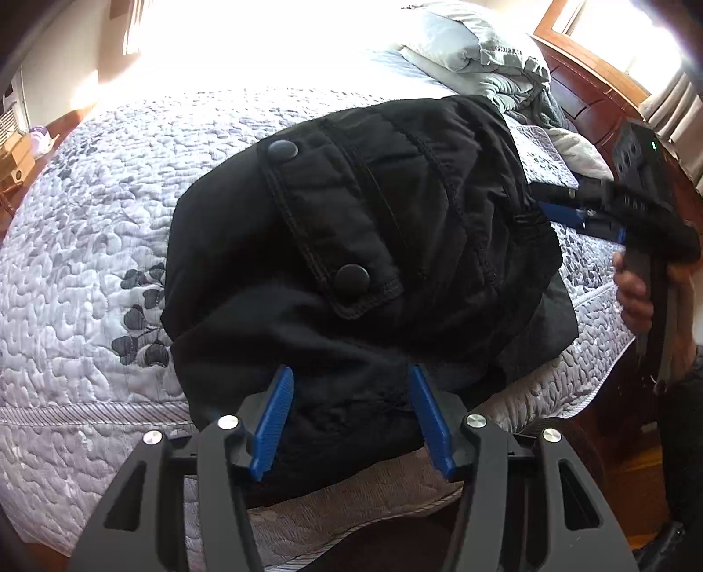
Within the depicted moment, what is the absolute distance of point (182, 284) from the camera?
0.415ft

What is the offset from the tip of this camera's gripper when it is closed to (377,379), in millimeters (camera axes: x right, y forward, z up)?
(14, 4, -6)

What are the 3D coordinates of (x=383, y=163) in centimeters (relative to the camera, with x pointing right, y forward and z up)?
(1.7, 13.0, 7.3)

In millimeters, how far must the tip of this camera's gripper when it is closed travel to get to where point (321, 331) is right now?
24

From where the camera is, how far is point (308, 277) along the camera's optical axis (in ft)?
0.431

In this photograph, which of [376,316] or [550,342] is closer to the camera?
[376,316]

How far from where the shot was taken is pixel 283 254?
13.0cm

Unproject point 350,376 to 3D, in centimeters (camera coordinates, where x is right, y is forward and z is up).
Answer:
(0.0, 13.2, -3.9)

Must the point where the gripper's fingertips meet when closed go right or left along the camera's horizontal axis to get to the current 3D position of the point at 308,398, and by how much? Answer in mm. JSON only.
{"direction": "left", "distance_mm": 21}

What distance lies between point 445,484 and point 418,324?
0.476 ft

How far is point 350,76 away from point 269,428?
2.785 feet

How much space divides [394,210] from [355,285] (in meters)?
0.045

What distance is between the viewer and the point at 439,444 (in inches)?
2.74

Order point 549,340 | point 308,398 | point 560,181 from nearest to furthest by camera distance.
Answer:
point 308,398 → point 549,340 → point 560,181

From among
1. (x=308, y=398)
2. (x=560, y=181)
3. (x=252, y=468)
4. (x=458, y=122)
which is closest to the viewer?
(x=252, y=468)

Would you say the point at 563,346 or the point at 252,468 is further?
the point at 563,346

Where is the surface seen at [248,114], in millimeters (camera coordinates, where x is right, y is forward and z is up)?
(-165, 335, 297)

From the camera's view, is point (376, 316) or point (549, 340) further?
point (549, 340)

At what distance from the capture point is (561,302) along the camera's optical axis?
0.234m

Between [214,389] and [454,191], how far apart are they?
172 millimetres

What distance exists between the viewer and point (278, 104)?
0.378m

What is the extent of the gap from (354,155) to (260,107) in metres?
0.374

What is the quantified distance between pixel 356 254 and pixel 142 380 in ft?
0.550

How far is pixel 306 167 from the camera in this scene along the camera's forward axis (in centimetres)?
12.4

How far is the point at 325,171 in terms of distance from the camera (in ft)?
0.414

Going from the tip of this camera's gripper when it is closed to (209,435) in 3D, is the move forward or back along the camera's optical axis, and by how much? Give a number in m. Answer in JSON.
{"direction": "back", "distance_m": 0.068}

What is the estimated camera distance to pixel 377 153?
5.13 inches
